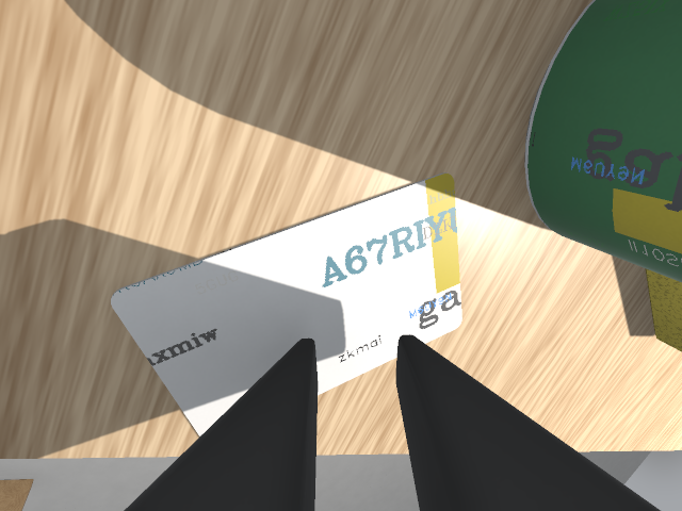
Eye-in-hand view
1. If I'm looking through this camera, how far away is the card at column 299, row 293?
Estimated at 90 mm.
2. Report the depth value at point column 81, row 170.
The depth is 63 mm.
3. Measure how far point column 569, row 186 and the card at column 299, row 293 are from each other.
They're about 71 mm apart.
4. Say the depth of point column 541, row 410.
It's roughly 164 mm from the lens.
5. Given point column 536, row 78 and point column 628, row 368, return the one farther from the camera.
Point column 628, row 368 sits farther back.
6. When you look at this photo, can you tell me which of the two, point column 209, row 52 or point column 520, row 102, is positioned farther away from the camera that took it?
Point column 520, row 102 is the more distant one.
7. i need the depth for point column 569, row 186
That's 86 mm.
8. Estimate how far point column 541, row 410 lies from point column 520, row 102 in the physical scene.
141 mm
